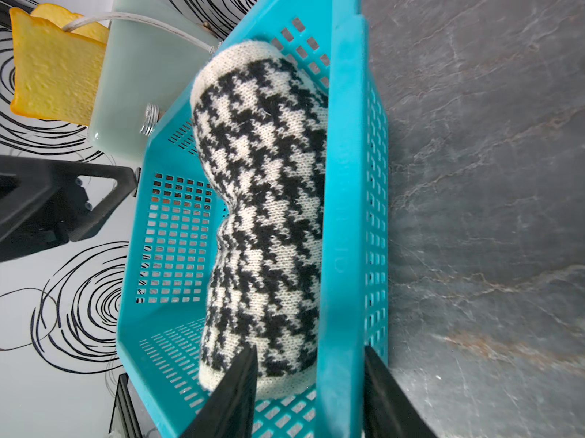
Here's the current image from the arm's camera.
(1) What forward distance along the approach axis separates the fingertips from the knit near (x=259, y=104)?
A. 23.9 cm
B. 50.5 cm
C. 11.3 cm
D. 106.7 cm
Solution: C. 11.3 cm
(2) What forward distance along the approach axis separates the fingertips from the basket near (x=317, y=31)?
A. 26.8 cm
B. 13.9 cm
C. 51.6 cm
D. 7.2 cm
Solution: B. 13.9 cm
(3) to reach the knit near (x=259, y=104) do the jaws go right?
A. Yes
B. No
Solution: B. No
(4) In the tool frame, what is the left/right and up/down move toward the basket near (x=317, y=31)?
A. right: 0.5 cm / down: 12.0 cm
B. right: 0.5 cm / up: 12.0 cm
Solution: B. right: 0.5 cm / up: 12.0 cm
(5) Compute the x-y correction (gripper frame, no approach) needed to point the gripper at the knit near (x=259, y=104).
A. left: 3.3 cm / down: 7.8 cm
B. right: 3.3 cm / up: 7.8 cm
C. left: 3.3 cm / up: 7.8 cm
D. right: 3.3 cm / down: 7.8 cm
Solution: C. left: 3.3 cm / up: 7.8 cm
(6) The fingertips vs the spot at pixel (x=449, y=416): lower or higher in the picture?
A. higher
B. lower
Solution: A. higher
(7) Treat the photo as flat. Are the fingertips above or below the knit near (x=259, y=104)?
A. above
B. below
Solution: B. below
